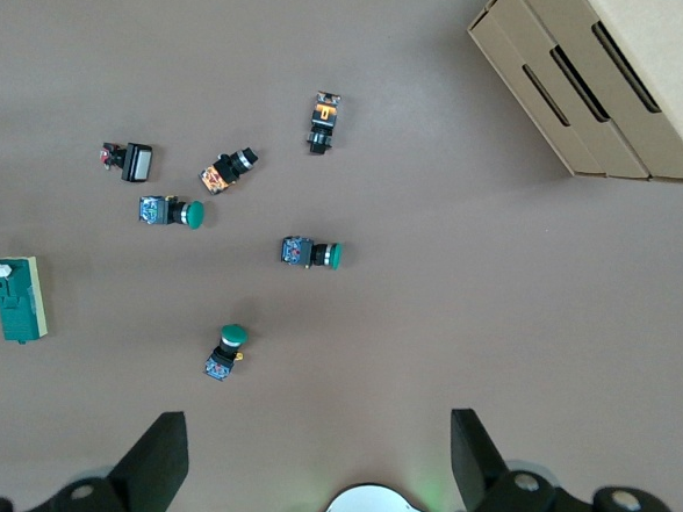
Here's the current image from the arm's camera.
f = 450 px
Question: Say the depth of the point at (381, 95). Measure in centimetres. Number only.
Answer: 59.2

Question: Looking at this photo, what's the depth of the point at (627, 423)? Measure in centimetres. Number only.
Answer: 67.9

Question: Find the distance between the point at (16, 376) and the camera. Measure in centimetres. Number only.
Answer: 69.7

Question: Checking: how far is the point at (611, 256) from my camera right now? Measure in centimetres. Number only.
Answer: 62.6

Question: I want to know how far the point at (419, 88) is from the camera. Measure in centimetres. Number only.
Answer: 58.8

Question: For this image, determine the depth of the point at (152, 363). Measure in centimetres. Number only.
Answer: 68.5

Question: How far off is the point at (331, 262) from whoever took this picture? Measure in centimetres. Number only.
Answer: 61.6

